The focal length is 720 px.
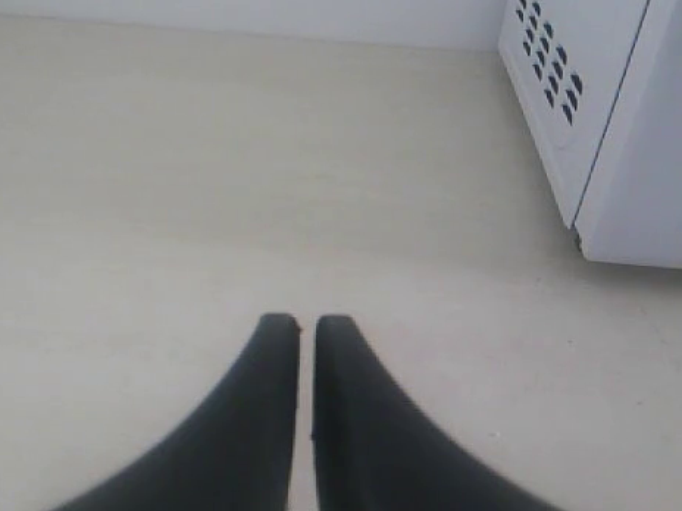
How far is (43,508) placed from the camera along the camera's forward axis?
294 millimetres

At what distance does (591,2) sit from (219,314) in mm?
273

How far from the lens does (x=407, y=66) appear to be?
2.070 feet

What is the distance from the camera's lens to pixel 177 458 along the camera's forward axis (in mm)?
73

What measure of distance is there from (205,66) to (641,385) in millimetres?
423

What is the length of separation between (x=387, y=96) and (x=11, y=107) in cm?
29.2

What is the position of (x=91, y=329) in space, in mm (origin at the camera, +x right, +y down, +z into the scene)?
(-127, 37, 369)

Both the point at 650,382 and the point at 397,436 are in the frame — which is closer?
the point at 397,436

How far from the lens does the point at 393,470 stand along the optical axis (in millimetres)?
69

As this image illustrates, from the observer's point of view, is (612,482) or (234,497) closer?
(234,497)

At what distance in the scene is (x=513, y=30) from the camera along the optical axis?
0.579 meters

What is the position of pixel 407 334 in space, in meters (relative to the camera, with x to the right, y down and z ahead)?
(0.035, 0.040, 0.381)

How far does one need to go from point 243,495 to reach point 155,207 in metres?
0.405

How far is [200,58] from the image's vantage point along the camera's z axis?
2.035ft

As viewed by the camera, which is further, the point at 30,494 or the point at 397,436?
the point at 30,494

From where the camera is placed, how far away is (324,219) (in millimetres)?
452

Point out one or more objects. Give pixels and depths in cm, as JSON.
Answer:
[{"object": "microwave", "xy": [653, 71], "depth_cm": 32.8}]

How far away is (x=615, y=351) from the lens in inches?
14.98
